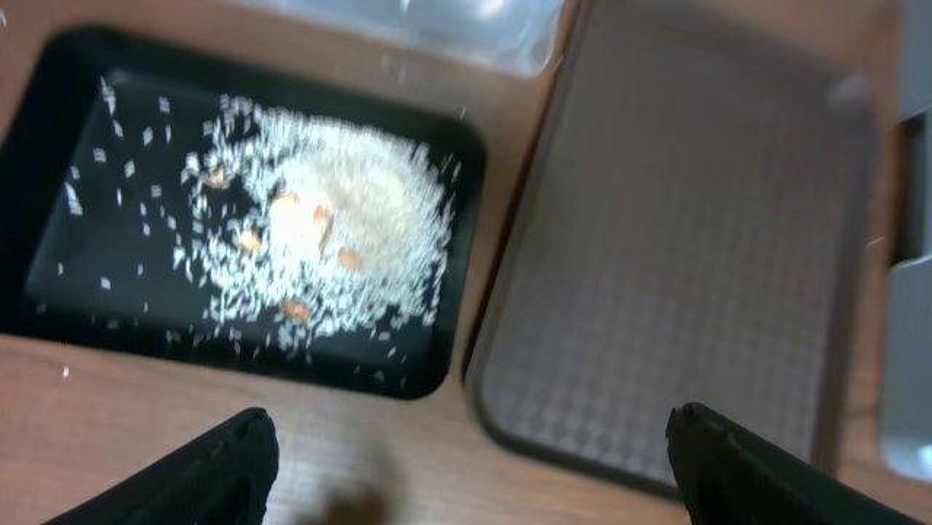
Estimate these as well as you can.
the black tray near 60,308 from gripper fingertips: 0.310 m
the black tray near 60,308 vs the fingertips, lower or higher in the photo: higher
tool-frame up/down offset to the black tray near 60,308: 0.077 m down
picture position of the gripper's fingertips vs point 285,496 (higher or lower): higher
